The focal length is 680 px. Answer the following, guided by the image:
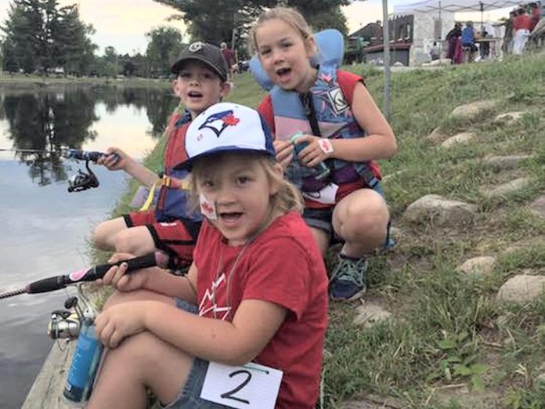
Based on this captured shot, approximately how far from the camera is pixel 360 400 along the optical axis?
2.52 metres

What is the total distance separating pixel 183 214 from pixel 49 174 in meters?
8.30

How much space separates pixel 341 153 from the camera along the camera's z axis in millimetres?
3242

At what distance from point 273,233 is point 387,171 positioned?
3206 millimetres

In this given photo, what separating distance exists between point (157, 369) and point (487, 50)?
23.4 meters

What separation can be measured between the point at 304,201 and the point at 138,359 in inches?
61.5

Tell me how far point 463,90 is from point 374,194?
4214mm

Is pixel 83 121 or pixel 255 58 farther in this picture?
pixel 83 121

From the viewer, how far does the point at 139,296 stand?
2492 mm

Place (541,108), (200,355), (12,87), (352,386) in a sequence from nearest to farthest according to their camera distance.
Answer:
1. (200,355)
2. (352,386)
3. (541,108)
4. (12,87)

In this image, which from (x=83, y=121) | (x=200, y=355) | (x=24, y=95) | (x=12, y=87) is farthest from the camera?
(x=12, y=87)

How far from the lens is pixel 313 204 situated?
11.3 ft

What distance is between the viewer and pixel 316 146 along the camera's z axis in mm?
3158

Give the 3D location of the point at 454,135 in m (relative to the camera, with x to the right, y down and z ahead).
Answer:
(1.47, -0.55, 5.51)

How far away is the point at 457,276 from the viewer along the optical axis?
3.03m

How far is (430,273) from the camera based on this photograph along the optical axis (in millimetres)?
3234

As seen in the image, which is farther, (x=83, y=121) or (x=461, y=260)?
(x=83, y=121)

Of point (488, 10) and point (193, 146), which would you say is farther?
point (488, 10)

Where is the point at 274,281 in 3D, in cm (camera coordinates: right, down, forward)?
(1, 22, 192)

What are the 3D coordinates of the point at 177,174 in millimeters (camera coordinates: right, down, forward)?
(-510, -162, 3654)

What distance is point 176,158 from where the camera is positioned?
3.62 m

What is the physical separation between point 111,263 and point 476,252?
180cm

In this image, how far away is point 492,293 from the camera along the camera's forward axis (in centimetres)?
288
